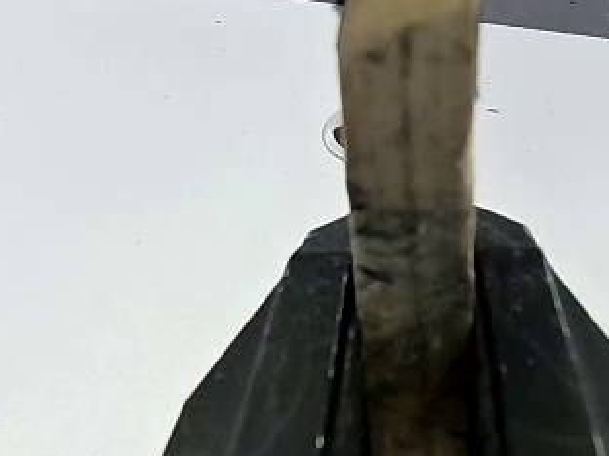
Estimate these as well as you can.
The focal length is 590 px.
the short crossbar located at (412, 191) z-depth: 5.9 centimeters
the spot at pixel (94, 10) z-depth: 41.4 centimeters
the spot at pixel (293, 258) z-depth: 7.8 centimeters
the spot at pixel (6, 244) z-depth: 25.1 centimeters
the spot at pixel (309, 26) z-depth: 37.2 centimeters
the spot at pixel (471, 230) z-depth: 6.0 centimeters
